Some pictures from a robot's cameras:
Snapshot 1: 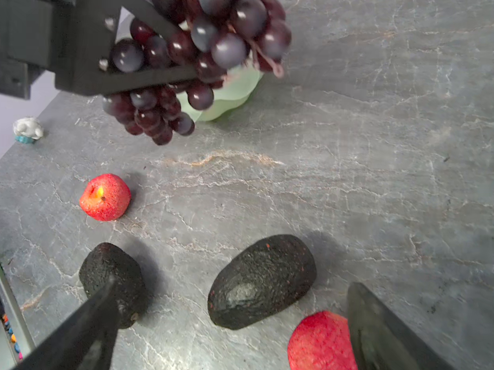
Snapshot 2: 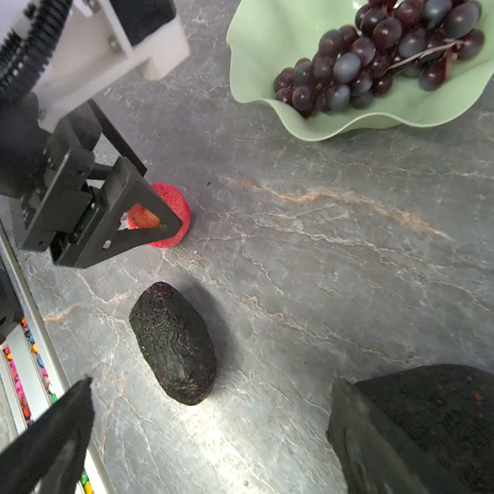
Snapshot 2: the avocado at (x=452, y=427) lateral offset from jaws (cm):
11 to the right
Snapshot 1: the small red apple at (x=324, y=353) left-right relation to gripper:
right
